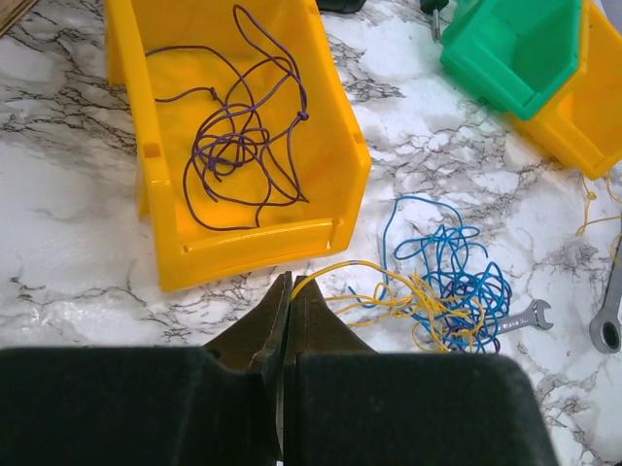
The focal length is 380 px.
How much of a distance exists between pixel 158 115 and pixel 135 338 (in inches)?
5.57

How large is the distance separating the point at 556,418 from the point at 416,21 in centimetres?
42.1

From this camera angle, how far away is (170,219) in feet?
0.569

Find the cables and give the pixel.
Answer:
(453, 291)

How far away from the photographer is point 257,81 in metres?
0.289

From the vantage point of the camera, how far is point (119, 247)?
21.9 cm

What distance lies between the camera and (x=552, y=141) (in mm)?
420

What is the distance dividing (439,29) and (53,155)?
39.4 centimetres

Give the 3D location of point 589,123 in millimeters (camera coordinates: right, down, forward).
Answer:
(352, -145, 480)

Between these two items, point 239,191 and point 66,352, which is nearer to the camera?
point 66,352

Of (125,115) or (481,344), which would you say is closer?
(125,115)

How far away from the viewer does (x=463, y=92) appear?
41.6cm

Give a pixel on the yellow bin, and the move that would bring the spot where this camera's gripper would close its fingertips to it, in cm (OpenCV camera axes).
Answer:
[262,251], offset (-2.3, -1.1, 6.9)

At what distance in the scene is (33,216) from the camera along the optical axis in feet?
0.669

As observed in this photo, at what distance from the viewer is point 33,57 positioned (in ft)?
0.742

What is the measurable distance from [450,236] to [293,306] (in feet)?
0.838

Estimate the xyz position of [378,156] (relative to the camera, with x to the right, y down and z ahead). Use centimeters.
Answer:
(5.6, -7.0, 33.1)

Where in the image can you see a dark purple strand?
(238, 146)

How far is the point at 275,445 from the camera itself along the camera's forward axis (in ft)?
0.253

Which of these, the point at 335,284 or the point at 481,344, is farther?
the point at 481,344
